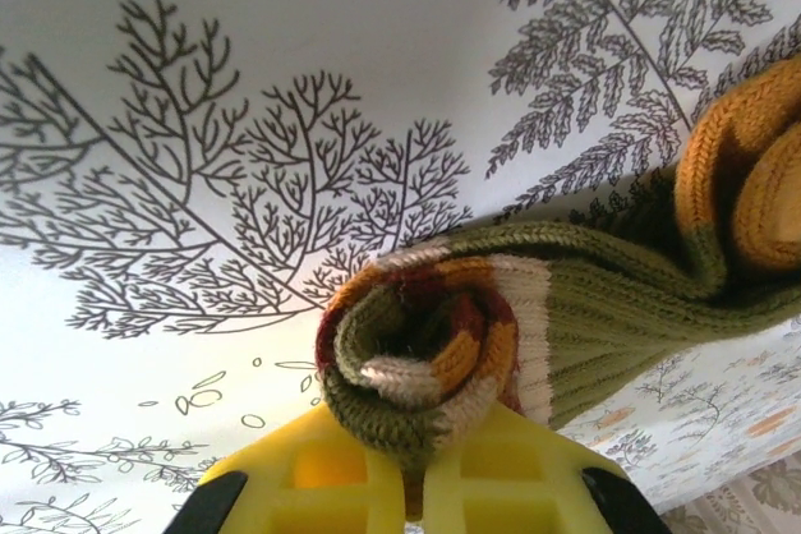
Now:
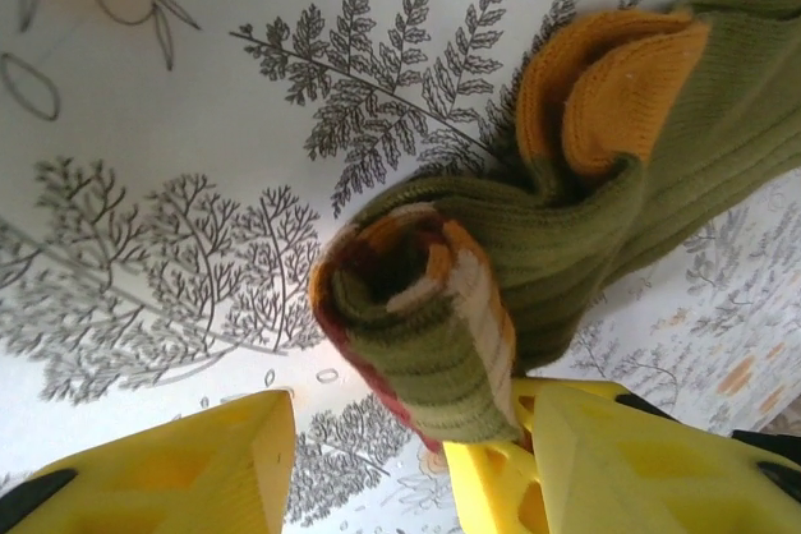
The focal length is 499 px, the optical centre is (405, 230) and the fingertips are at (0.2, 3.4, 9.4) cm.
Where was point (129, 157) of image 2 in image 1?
[258, 27]
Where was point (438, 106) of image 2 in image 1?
[670, 58]
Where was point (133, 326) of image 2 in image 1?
[199, 262]
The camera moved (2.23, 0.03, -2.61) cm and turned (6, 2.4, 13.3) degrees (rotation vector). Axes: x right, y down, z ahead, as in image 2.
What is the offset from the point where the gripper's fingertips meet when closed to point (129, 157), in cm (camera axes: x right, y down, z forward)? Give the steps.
Same point in image 1: (258, 27)
Lens distortion: small
Without the rotation = (258, 27) rotated by (-6, -2.4, -13.3) degrees = (204, 123)
Disparity in x = 204 − 129 = 75 px
Pixels from centre = 204 − 405 = -201 px
Depth = (focal length × move right − pixels from centre × move ahead) / disparity = (499 × 2.23 − (-201) × (-2.61)) / 75 = (1112.77 − 524.61) / 75 = 588.16 / 75 = 7.8 cm
Right of the camera = (x − centre x) × depth / focal length = (129 − 405) × 7.8 / 499 = -4.3 cm
Down from the camera = (y − centre y) × depth / focal length = (157 − 230) × 7.8 / 499 = -1.1 cm
Offset = (right, down, depth) − fingertips = (-4.3, -1.1, 7.8) − (0.2, 3.4, 9.4) = (-4.5, -4.5, -1.6) cm
Would the fingertips close on that exact spot? no
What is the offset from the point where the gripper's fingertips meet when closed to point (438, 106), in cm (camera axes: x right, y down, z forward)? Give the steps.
Same point in image 1: (670, 58)
Lens distortion: small
Without the rotation = (670, 58) rotated by (-6, -2.4, -13.3) degrees = (597, 67)
Disparity in x = 597 − 438 = 159 px
Pixels from centre = 597 − 405 = 192 px
Depth = (focal length × move right − pixels from centre × move ahead) / disparity = (499 × 2.23 − 192 × (-2.61)) / 159 = (1112.77 − (-501.12)) / 159 = 1613.89 / 159 = 10.2 cm
Right of the camera = (x − centre x) × depth / focal length = (438 − 405) × 10.2 / 499 = 0.7 cm
Down from the camera = (y − centre y) × depth / focal length = (106 − 230) × 10.2 / 499 = -2.5 cm
Offset = (right, down, depth) − fingertips = (0.7, -2.5, 10.2) − (0.2, 3.4, 9.4) = (0.5, -5.9, 0.8) cm
Would the fingertips close on that exact spot? no
